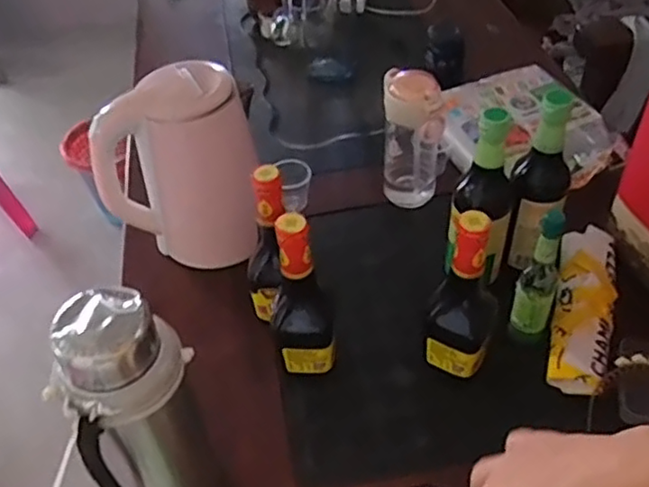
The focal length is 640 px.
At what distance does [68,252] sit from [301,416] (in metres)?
1.390

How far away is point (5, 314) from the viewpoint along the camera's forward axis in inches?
65.75

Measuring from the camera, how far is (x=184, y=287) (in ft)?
2.766

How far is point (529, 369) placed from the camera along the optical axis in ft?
2.333

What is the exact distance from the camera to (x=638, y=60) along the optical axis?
1.324 metres

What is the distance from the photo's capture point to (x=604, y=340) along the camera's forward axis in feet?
2.323

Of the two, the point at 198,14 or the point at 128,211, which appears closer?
the point at 128,211

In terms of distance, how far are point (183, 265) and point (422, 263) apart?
12.69 inches

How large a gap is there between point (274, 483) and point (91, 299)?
298 mm

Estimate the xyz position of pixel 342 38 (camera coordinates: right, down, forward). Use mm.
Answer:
(33, -382, 1193)

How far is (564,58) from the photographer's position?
5.204 feet

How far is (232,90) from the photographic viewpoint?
0.754m

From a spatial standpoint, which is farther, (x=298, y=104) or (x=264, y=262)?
(x=298, y=104)

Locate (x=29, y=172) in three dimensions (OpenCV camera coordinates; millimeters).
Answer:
(-968, -232, 2118)

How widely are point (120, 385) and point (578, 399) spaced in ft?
1.568

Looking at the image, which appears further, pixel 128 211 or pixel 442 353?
pixel 128 211

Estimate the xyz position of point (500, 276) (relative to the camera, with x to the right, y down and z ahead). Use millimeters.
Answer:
(226, 42, 817)

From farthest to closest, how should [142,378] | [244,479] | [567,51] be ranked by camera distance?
1. [567,51]
2. [244,479]
3. [142,378]

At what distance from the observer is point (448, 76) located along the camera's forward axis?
3.662ft

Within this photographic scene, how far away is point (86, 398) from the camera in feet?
1.452

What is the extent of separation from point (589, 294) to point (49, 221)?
1.770 m

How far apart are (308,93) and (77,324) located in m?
0.811

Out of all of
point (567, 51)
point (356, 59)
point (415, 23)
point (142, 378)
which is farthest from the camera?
point (567, 51)
